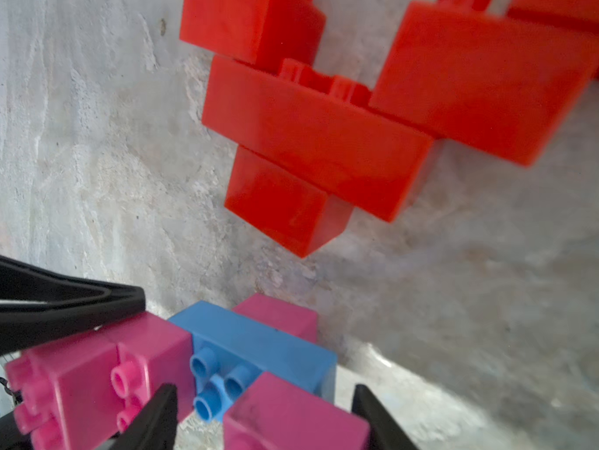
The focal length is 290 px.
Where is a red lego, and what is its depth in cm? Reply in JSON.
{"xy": [253, 17], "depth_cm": 7.6}
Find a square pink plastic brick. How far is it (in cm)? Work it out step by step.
Pixel: (154, 345)
Endpoints: (107, 376), (189, 361)
Apparent span = √((189 − 107)² + (376 − 361)²) = 83 px
True span ≈ 2.8 cm
Distance from the camera = focal length × true span / apparent span = 290 × 2.8 / 83 = 9.8 cm
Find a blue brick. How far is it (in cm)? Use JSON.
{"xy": [239, 347], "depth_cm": 9.6}
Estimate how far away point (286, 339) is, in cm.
9.8
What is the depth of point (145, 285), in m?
0.191
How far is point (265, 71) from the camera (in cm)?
8.3
